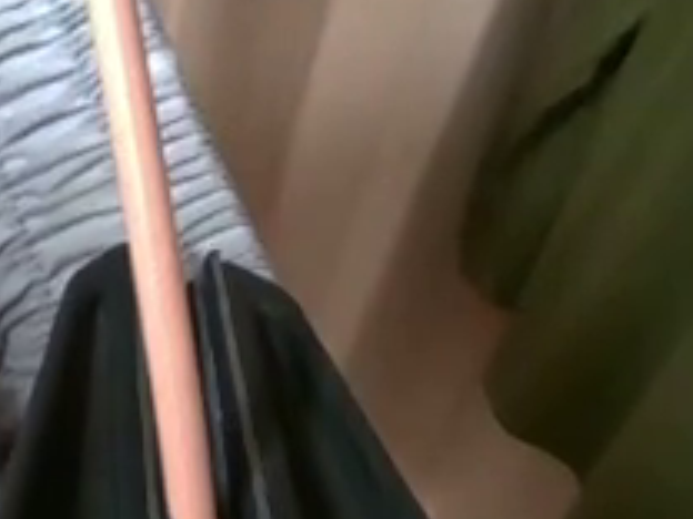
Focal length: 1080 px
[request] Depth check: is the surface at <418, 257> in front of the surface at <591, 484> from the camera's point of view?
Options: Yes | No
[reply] No
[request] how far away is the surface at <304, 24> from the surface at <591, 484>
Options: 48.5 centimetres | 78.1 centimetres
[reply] 48.5 centimetres
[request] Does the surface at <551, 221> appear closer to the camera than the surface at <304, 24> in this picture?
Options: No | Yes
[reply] Yes
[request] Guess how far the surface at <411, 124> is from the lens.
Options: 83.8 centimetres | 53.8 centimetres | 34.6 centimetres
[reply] 83.8 centimetres
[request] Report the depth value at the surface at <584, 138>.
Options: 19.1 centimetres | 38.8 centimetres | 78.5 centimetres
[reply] 78.5 centimetres
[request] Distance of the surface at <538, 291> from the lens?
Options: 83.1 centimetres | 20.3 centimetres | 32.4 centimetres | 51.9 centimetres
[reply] 83.1 centimetres
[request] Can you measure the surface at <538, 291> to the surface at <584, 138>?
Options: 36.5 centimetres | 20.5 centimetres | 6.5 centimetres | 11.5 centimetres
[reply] 11.5 centimetres
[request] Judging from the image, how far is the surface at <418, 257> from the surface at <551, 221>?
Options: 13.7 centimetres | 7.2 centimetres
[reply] 13.7 centimetres
